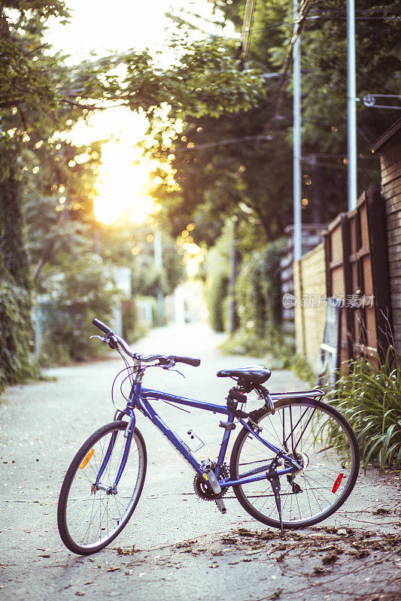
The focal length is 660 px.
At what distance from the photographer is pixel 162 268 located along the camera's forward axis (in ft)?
185

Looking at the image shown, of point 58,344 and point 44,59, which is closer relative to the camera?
point 44,59

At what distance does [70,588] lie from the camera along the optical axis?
3229 millimetres

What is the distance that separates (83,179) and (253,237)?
11.3m

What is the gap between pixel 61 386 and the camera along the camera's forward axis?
11.9 m

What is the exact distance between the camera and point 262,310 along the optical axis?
1752cm

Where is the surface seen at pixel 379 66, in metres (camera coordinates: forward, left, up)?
(10.59, -2.89, 3.78)

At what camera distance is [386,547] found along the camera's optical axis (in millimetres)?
3443

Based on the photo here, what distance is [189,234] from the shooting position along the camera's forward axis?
92.1ft

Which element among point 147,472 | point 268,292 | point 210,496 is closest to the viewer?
point 210,496

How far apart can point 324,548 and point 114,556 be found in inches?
45.7

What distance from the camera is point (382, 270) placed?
20.4ft

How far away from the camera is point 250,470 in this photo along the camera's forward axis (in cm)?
397

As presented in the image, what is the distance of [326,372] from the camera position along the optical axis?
8570 millimetres

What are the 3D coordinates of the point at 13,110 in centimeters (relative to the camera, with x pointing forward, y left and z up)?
(980, 279, 284)

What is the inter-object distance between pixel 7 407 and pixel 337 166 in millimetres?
10730

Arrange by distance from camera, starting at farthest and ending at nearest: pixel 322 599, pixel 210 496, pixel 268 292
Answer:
pixel 268 292, pixel 210 496, pixel 322 599

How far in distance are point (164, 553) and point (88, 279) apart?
15.5 meters

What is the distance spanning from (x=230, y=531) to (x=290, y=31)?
31.2 feet

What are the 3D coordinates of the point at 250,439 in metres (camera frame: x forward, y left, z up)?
(3.91, -0.30, -0.83)

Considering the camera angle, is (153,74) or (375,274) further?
(153,74)

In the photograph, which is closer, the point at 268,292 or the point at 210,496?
the point at 210,496

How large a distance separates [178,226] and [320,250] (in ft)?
56.7
